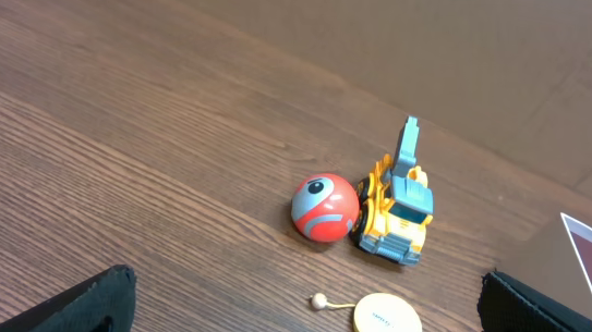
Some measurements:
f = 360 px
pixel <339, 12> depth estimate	54.1 centimetres
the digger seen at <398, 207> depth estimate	29.9 centimetres
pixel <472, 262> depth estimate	36.6 centimetres
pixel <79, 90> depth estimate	35.6 centimetres
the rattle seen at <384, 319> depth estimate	26.3 centimetres
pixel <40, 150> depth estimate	29.0 centimetres
